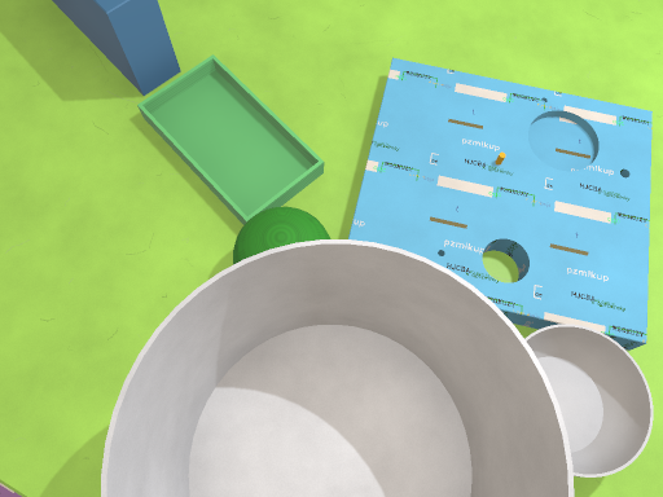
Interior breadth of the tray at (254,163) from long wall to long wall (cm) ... 6.9 cm
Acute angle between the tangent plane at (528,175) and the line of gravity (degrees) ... 90 deg
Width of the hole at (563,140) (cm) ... 5.4 cm
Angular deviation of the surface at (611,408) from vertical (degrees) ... 39 deg
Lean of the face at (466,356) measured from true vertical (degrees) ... 3 deg
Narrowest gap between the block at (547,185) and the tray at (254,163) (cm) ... 3.1 cm
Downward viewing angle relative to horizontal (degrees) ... 68 deg
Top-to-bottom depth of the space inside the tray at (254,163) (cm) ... 1.4 cm
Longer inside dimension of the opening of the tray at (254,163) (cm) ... 12.7 cm
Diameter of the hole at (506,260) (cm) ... 3.3 cm
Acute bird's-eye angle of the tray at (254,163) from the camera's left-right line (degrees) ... 47 deg
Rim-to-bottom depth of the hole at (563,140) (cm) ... 0.8 cm
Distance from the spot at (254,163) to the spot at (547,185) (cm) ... 21.9 cm
